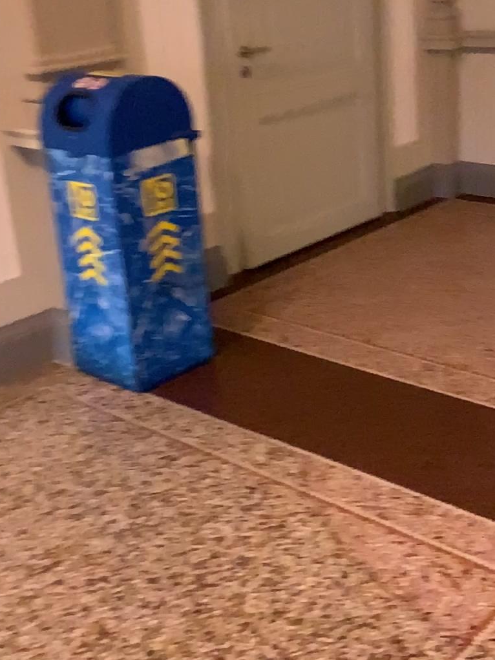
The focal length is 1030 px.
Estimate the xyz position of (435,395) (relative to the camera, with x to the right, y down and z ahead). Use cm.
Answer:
(62, 21, 339)

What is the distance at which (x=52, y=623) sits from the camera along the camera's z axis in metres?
2.48

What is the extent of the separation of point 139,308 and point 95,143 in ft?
1.91

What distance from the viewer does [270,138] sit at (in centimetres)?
474

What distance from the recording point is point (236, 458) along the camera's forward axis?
10.2 ft

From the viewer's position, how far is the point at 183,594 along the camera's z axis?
8.33 feet

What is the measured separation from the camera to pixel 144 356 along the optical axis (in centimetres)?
362

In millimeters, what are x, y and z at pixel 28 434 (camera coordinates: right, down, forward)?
(-708, 335, 3394)

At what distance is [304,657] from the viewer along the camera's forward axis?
2.30 metres

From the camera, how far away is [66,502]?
117 inches

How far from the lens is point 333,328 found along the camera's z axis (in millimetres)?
3976

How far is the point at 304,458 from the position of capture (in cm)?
309

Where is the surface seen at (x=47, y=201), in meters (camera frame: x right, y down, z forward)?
(-0.68, -0.44, 3.53)
